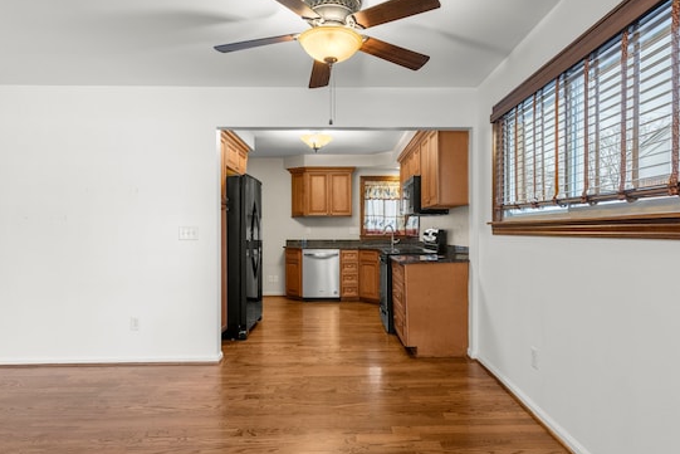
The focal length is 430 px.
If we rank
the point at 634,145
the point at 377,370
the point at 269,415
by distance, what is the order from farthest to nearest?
the point at 377,370
the point at 269,415
the point at 634,145

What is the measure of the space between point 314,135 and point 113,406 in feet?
11.9

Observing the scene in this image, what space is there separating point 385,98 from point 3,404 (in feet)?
11.5

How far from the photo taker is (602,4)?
6.29 feet

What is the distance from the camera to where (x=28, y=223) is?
11.9 feet

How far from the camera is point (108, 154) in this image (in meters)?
3.64

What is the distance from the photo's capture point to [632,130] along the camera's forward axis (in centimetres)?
171

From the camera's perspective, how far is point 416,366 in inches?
137

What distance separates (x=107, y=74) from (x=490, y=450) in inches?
144

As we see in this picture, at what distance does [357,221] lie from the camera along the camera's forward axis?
7.31 meters

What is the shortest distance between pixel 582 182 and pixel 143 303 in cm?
338

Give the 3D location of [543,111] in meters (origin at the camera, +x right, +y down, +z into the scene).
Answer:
(1.23, -0.70, 2.56)

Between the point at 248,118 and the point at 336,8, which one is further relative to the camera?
the point at 248,118

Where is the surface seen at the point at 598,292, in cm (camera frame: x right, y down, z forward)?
(119, 30, 193)

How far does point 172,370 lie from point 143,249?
103cm

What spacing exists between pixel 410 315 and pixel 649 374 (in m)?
2.19

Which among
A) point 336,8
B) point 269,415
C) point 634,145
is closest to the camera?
point 634,145

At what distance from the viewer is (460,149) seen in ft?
12.6

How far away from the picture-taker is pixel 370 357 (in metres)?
3.72

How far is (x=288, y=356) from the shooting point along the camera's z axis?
3.80m

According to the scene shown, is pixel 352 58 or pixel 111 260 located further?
pixel 111 260

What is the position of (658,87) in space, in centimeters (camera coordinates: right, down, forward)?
(118, -52, 156)
